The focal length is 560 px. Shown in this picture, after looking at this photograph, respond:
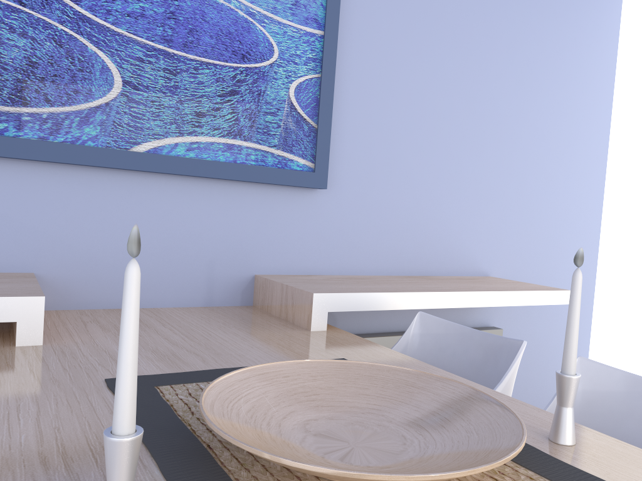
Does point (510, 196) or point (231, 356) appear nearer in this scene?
point (231, 356)

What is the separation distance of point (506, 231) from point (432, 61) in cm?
95

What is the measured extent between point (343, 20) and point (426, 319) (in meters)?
1.26

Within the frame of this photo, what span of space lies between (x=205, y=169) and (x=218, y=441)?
124 cm

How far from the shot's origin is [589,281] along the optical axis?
324 cm

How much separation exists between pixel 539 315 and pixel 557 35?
150cm

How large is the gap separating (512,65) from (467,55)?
310 millimetres

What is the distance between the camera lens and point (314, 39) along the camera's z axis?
2.13 meters

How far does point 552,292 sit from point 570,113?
1199 millimetres

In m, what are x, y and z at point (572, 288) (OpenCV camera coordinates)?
(0.44, 0.08, 0.98)

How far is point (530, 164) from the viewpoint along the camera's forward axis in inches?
114

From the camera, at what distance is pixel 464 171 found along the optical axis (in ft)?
8.78

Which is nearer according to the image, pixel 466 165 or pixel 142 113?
pixel 142 113

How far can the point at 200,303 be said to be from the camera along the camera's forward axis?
2.06 m

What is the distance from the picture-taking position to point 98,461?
788 millimetres

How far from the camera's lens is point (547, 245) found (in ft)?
9.93

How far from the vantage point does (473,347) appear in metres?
1.71

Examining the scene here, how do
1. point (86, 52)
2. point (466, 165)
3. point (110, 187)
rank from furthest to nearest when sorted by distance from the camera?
point (466, 165) → point (110, 187) → point (86, 52)

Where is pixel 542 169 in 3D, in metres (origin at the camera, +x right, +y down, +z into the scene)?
(1.18, -0.38, 2.96)

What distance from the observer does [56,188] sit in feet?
5.85

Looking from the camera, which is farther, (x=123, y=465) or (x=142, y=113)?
(x=142, y=113)

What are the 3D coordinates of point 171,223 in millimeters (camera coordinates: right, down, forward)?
(-532, -59, 1980)

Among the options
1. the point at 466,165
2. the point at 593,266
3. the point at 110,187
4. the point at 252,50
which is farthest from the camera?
the point at 593,266
